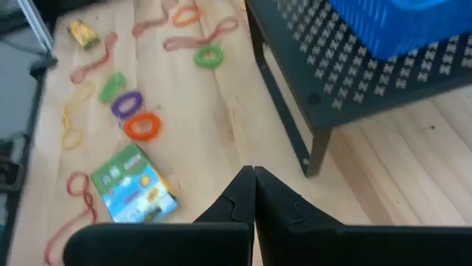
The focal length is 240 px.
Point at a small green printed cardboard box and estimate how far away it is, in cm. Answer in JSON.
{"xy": [138, 199], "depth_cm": 29.1}
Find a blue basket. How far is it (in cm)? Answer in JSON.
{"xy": [395, 25], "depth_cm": 14.5}
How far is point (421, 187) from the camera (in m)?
0.26
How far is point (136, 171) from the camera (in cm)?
31.0
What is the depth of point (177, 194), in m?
0.31
